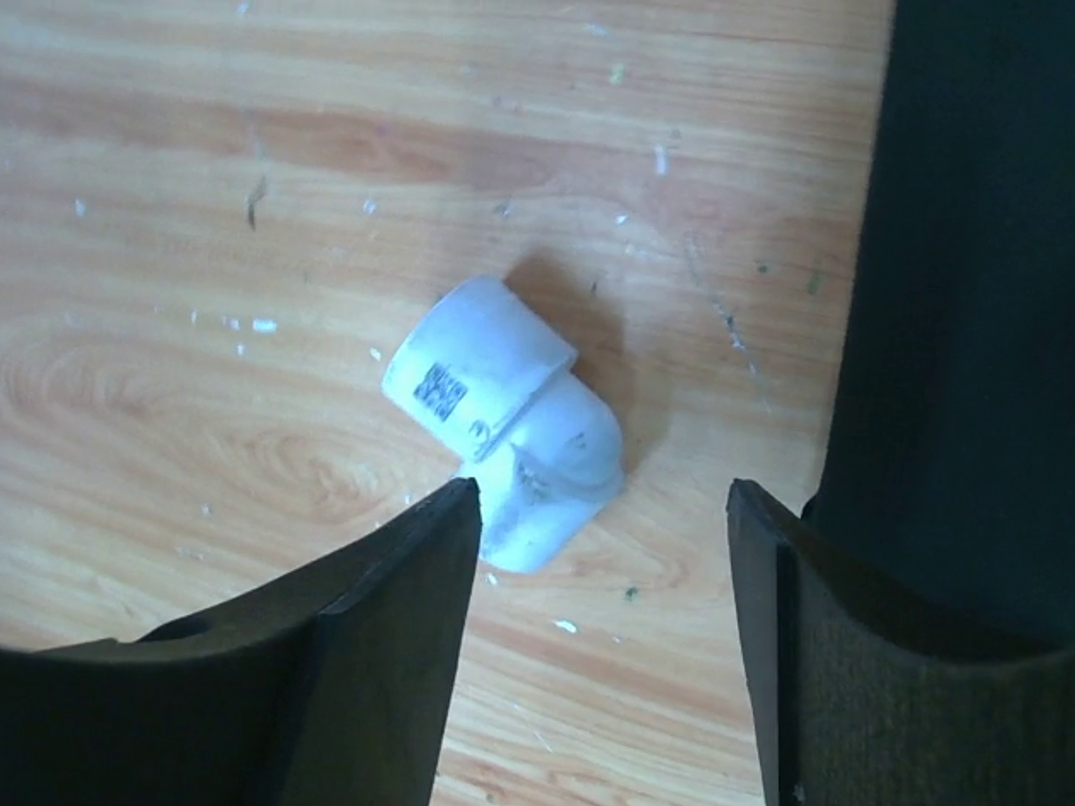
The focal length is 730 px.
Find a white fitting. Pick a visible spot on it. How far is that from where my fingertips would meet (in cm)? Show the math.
Where the fingertips would meet: pixel (601, 501), depth ~ 14.9 cm
White fitting: pixel (479, 379), depth ~ 15.5 cm
Ahead = object depth - fingertip depth = 15.5 - 14.9 = 0.6 cm
Right of the fingertips ~ -2.6 cm
Down from the fingertips ~ -2.5 cm
Total distance = sqrt(ahead**2 + right**2 + down**2) = sqrt(0.6**2 + (-2.6)**2 + (-2.5)**2) = 3.7 cm
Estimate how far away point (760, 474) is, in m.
0.182
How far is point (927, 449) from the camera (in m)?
0.150
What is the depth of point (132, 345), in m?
0.233
